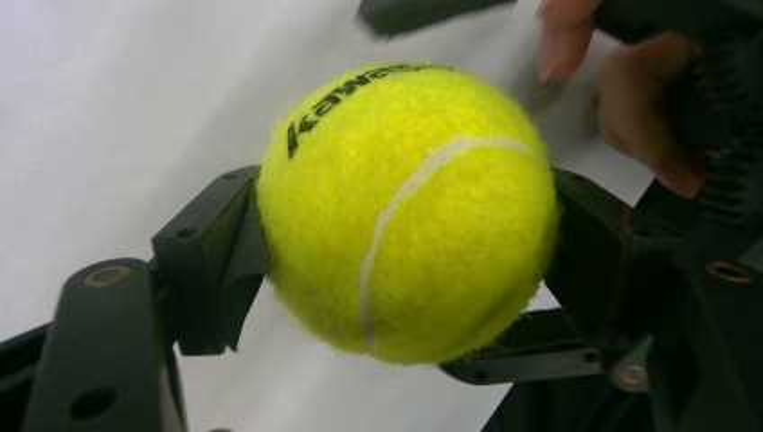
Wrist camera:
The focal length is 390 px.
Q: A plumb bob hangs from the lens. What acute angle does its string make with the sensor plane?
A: about 74°
